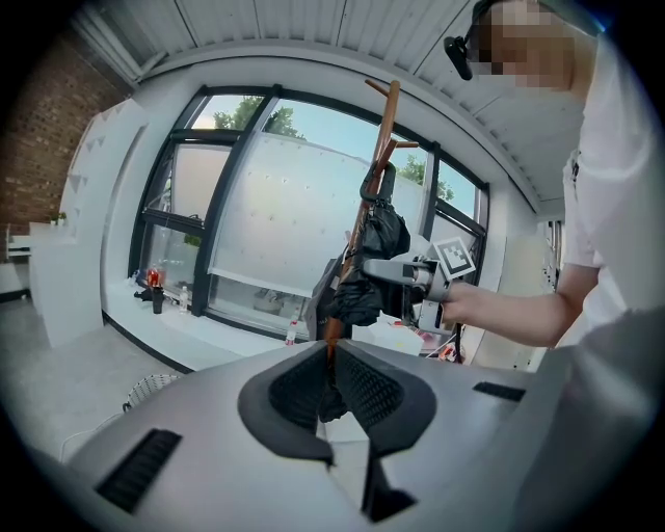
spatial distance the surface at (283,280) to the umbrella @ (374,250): 105.4 centimeters
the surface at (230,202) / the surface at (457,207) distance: 217.6 centimeters
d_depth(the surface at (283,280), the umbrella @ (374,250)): 94.1 centimeters
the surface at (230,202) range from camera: 106.3 centimeters
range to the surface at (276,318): 125.2 centimeters
